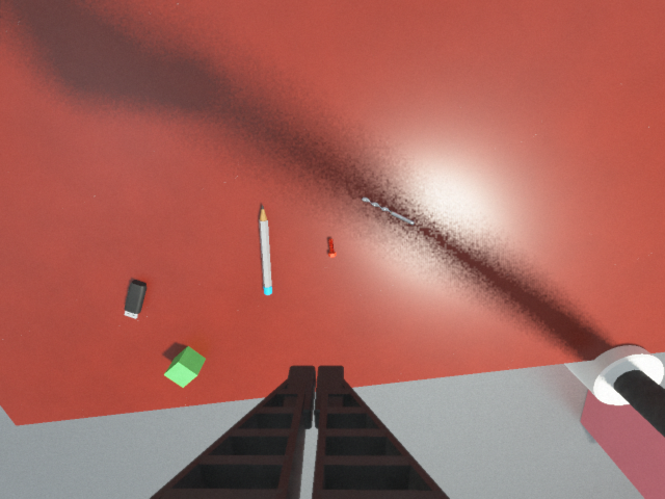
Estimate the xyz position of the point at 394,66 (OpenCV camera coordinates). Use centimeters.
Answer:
(5.7, -16.9, 28.3)

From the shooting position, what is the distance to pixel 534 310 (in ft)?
1.28

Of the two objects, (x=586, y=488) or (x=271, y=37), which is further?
(x=586, y=488)

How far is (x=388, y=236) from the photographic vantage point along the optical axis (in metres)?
0.35

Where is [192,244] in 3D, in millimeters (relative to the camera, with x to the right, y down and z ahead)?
(-158, -5, 347)

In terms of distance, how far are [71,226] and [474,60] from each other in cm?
44.5

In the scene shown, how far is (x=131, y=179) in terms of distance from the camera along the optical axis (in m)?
0.32

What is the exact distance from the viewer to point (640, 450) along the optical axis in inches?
50.96

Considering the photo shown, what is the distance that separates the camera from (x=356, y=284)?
370mm

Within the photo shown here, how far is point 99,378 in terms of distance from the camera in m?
0.42

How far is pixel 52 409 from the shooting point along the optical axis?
440mm

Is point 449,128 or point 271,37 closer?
point 271,37

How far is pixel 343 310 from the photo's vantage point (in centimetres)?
38.4

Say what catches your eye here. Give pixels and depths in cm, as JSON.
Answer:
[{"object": "pencil", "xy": [265, 253], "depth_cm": 34.3}, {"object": "block", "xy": [185, 367], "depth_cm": 37.7}, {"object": "plug", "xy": [135, 298], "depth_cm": 36.1}, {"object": "bolt", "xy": [331, 248], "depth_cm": 34.6}]

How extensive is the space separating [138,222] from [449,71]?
35.2 centimetres

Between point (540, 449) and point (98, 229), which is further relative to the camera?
point (540, 449)

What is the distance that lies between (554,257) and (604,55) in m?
0.20

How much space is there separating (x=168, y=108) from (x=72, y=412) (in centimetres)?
45.4
